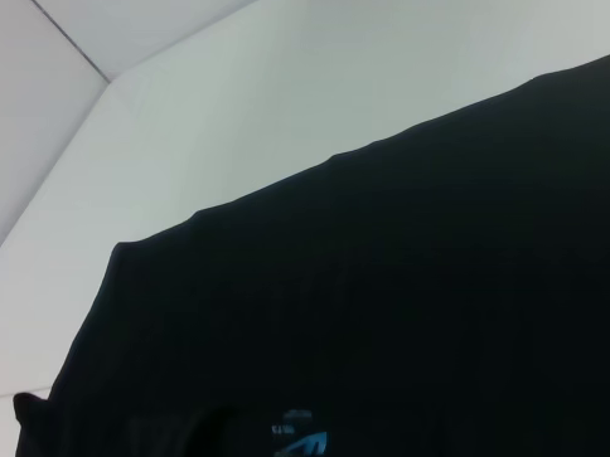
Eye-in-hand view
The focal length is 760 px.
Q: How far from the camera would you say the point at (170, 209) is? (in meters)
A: 0.743 m.
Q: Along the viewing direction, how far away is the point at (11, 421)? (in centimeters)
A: 65.7 cm.
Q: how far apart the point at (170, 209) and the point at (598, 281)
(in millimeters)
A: 456 mm.
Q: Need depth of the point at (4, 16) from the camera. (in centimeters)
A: 104.7 cm.
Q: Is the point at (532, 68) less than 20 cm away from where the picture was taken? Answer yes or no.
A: No.
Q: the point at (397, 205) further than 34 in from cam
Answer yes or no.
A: No.
